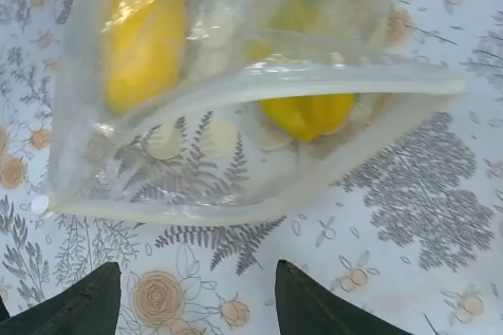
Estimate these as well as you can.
[request] Moving the lemon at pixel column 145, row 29 away from the photo's centre by pulling: which side is the puller on, left or right?
[reply] Left
[request] For a person standing where the camera is and facing the same way, which hand, right or left, is farther from the lemon?
[reply] Right
